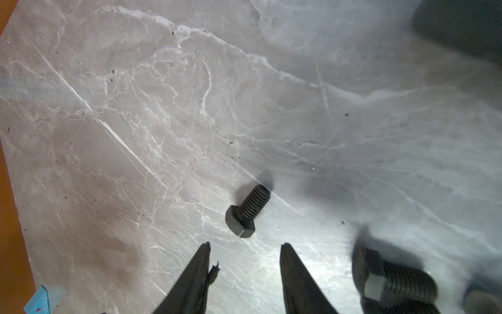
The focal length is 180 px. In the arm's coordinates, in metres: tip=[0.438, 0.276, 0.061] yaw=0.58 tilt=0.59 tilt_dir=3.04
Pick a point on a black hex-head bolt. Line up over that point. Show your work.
Black hex-head bolt: at (239, 216)
Spot straight below the gripper: (269, 218)
Gap right in the picture ~ -0.017 m
Gap up in the picture ~ 0.005 m
Picture right, in the arm's axes = (cos(yaw), sin(yaw)) = (cos(0.58), sin(0.58)) = (0.836, 0.548)
Picture up, in the arm's axes = (-sin(yaw), cos(yaw)) = (-0.548, 0.836)
Move = gap right * picture right + gap up * picture up = -0.017 * (0.836, 0.548) + 0.005 * (-0.548, 0.836) = (-0.017, -0.005) m
New position = tip + move = (0.438, 0.276) + (-0.017, -0.005) = (0.421, 0.271) m
Distance to move = sqrt((-0.017)**2 + (-0.005)**2) = 0.018 m
Already lined up (within 0.02 m)? 0.018 < 0.02, so yes
